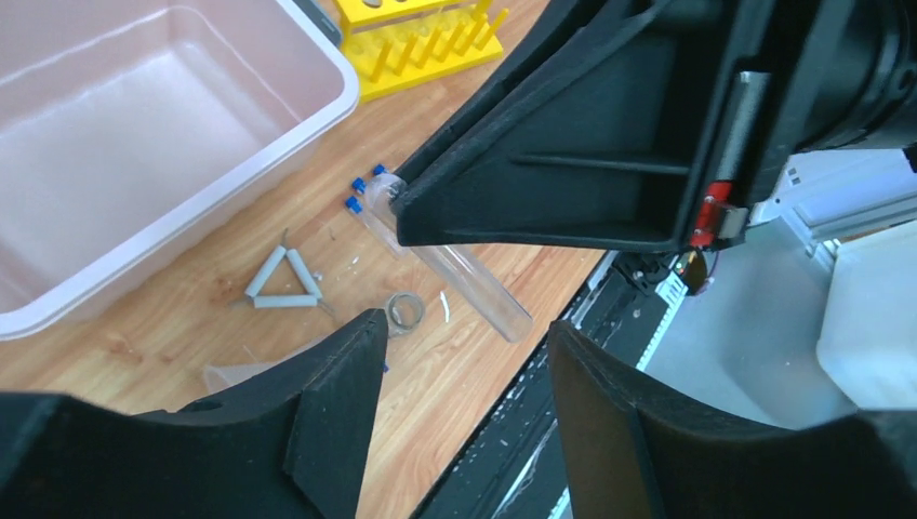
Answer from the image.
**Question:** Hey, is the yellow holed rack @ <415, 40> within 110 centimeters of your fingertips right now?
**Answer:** Yes

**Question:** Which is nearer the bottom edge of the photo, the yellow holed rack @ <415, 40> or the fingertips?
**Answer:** The fingertips

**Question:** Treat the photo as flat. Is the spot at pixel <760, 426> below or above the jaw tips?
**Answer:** Below

